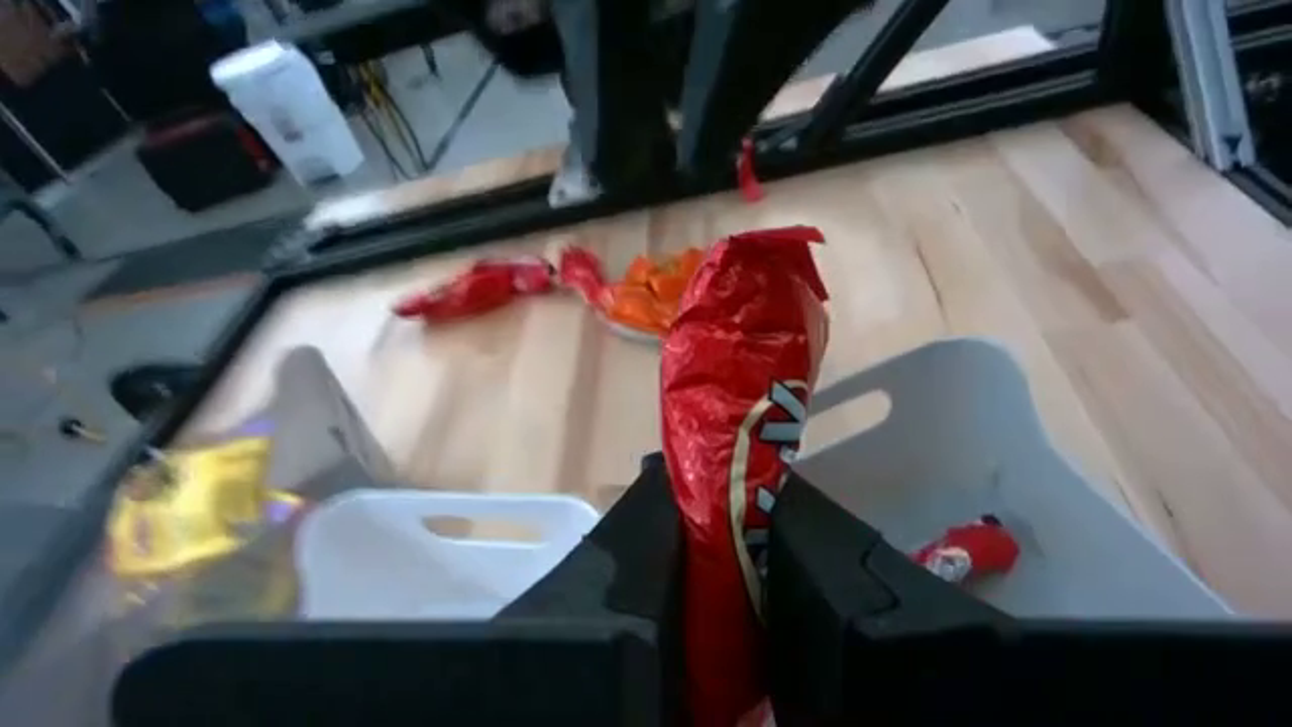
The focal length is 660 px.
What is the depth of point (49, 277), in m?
3.406
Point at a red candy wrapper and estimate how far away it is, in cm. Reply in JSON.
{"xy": [751, 326], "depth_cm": 9.1}
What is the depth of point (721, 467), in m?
0.082
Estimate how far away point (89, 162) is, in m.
4.486
